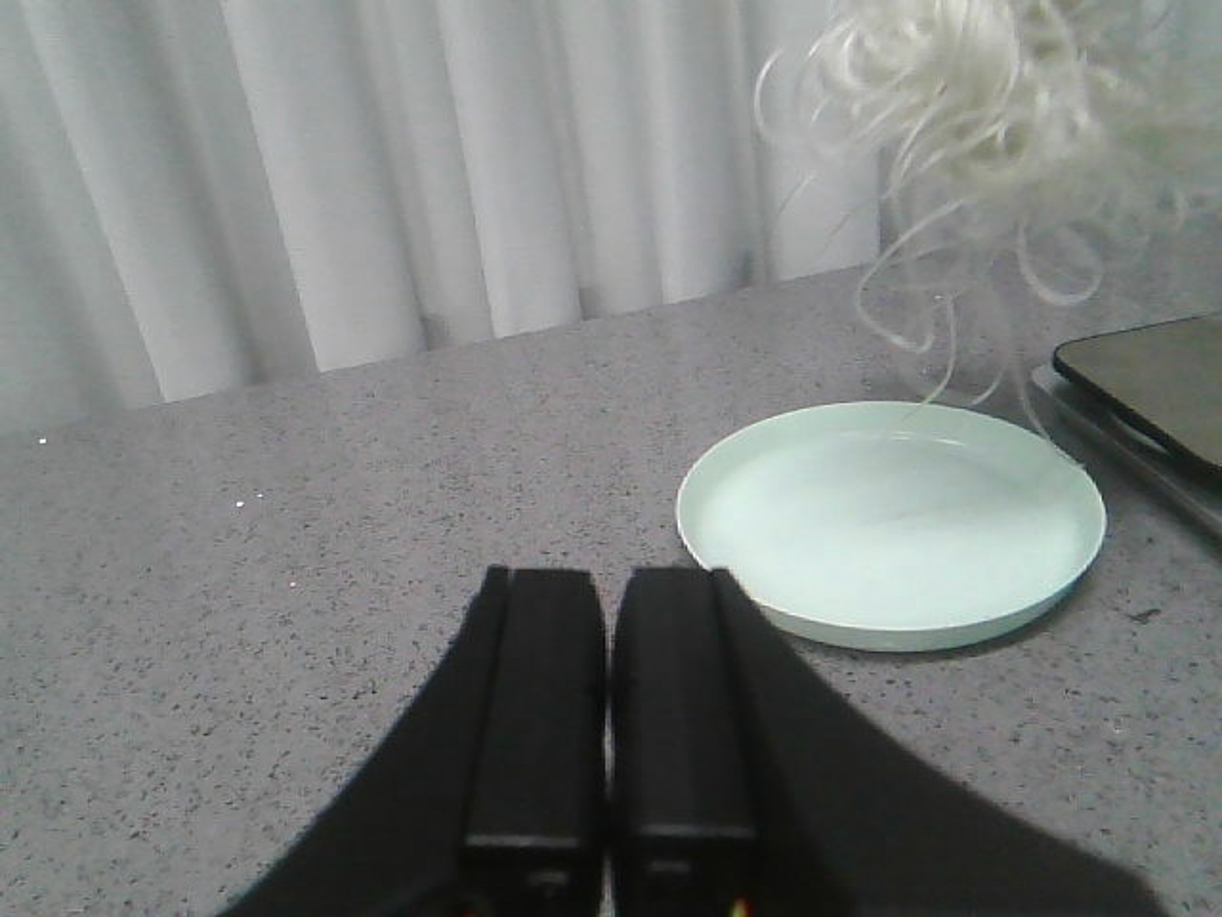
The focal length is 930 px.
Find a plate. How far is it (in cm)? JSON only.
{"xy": [902, 526], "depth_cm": 43.2}
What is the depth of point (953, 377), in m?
0.562
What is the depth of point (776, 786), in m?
0.073
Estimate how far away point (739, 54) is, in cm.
71.7
